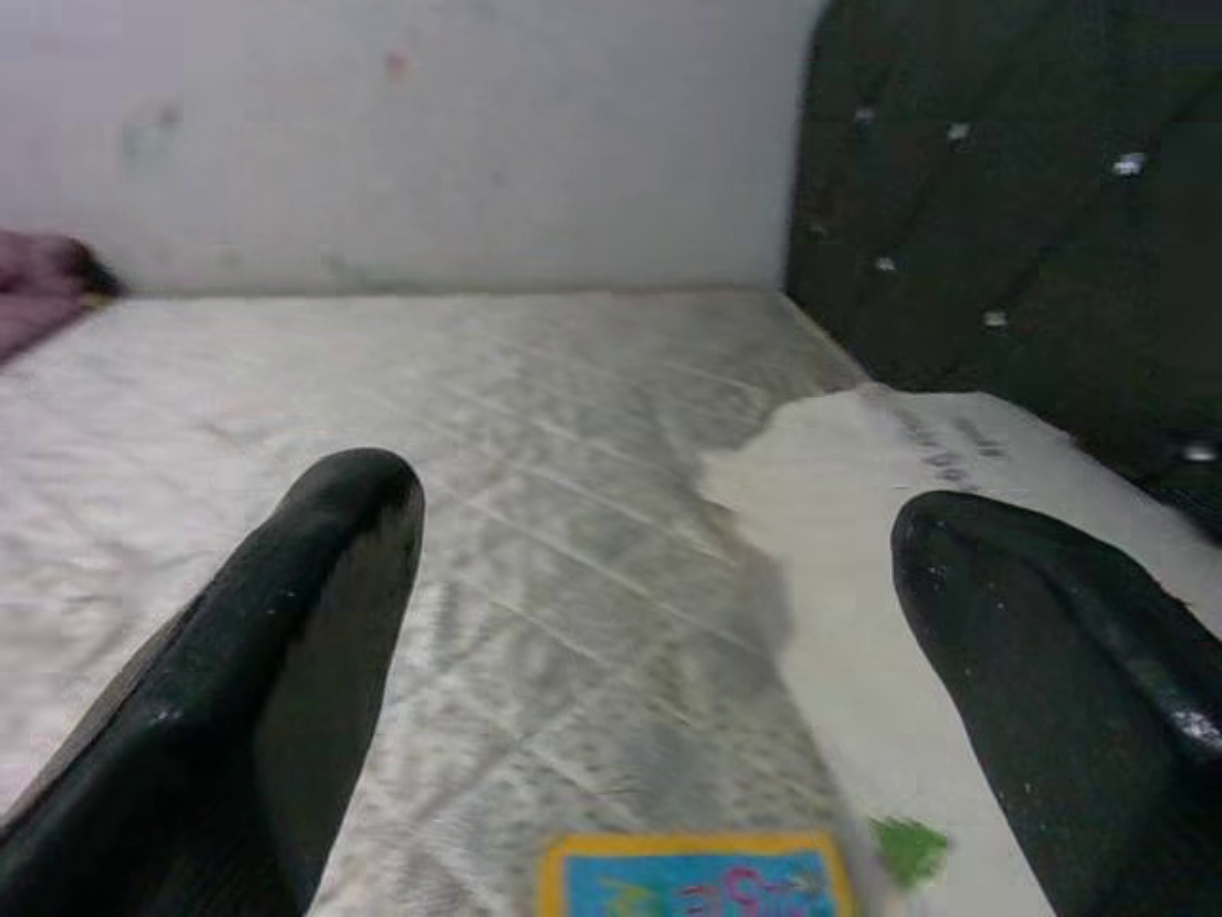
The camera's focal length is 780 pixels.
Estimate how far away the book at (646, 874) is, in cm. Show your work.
True size ≈ 19.1 cm
Edges: (537, 874), (848, 874)
Apparent size = 848 - 537 = 311 px
Depth = focal length · true size / apparent size = 780 · 19.1 / 311 = 47.9 cm
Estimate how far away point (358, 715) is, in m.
0.08
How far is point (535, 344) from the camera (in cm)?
123.6
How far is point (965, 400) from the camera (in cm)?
72.1
